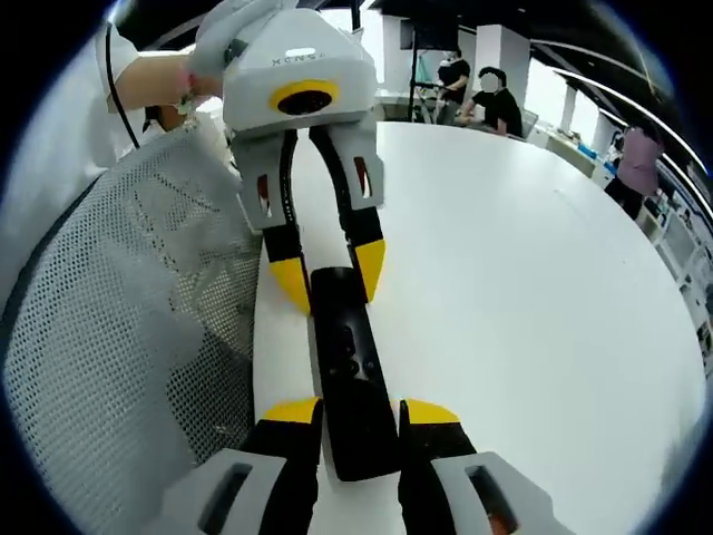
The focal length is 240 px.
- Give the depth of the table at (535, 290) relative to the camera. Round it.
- The table at (535, 290) sits about 19cm away.
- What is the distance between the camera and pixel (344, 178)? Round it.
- It's 14cm away.
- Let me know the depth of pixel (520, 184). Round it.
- That's 35cm.
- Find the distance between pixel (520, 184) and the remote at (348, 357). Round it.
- That's roughly 45cm.
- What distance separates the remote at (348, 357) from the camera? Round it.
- 14cm, roughly.
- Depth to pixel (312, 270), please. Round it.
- Approximately 21cm.
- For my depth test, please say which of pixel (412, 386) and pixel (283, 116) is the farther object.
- Pixel (412, 386) is more distant.
